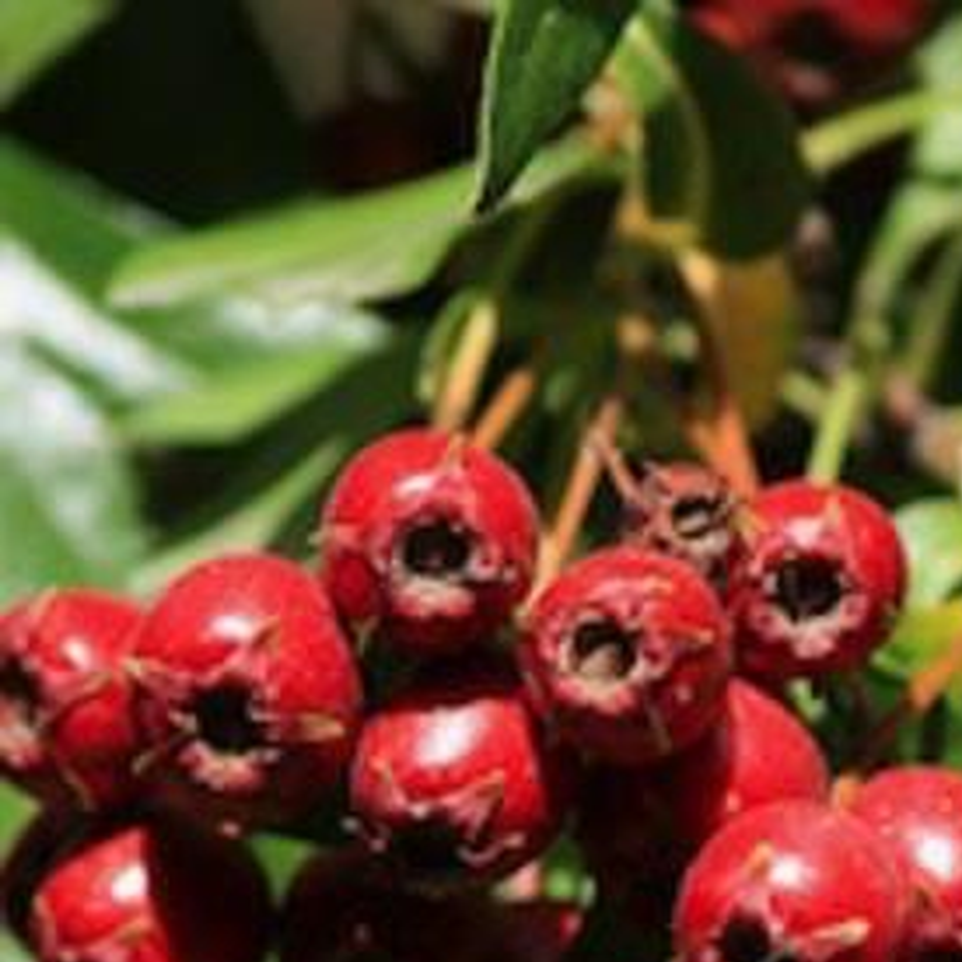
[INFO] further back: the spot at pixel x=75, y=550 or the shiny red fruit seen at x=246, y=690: spot at pixel x=75, y=550
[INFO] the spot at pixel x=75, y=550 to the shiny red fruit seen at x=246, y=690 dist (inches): 2.8
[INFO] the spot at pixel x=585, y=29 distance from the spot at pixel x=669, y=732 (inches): 1.1
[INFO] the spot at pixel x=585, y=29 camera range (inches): 9.5
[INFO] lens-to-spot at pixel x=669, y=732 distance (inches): 9.3
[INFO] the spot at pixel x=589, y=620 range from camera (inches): 9.3
